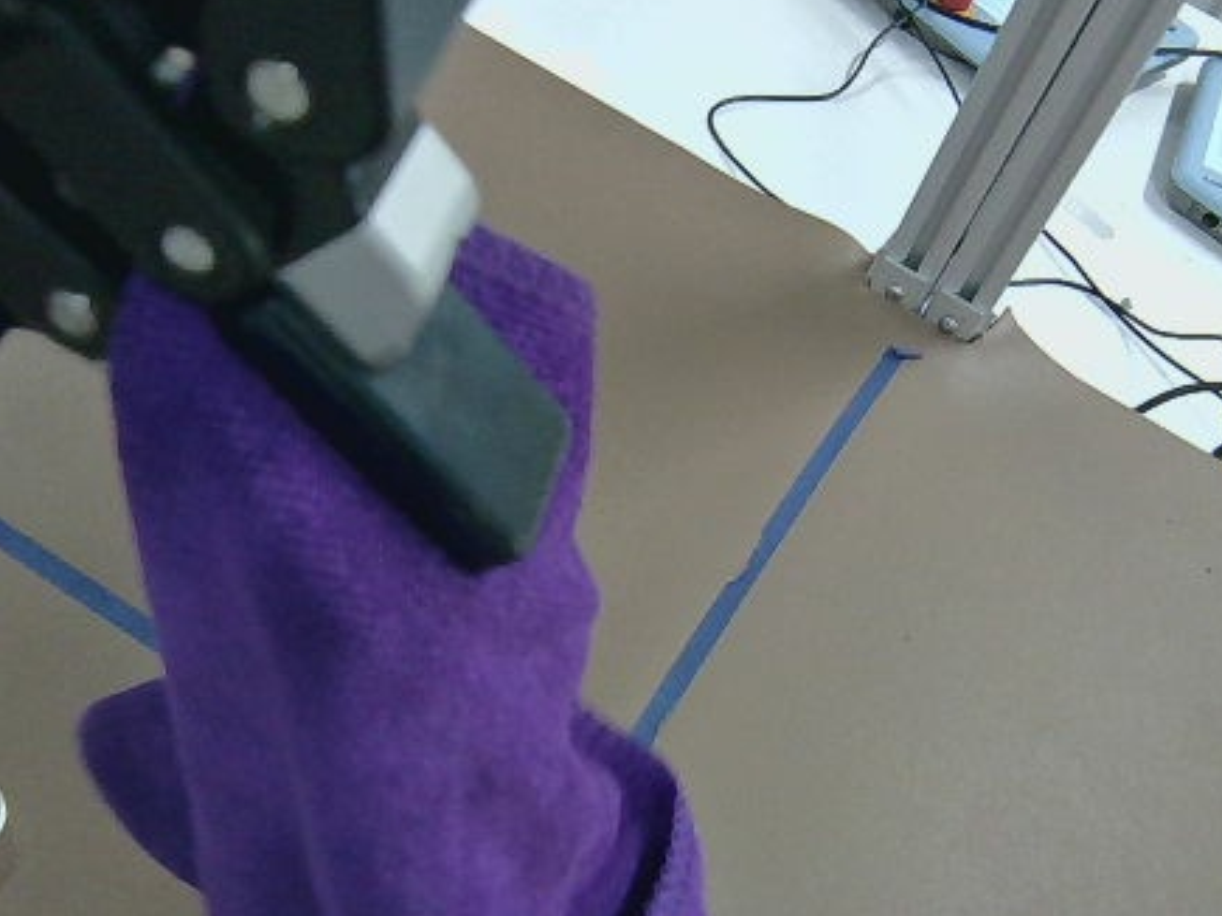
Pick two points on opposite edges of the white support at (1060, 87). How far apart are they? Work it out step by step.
Actual span ~ 5.9 cm
Opposite edges: (994, 47), (1110, 117)
Span in the image = sqrt((1110 - 994)**2 + (117 - 47)**2) = 135 px
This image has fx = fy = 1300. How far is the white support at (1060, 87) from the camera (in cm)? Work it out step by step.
Depth = focal length * actual span / span in the image = 1300 * 5.9 / 135 = 56.8 cm
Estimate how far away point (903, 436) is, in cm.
63.2
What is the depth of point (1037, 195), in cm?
60.5
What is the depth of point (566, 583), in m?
0.162
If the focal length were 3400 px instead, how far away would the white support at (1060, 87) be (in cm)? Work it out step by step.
Depth = focal length * actual span / span in the image = 3400 * 5.9 / 135 = 148.6 cm
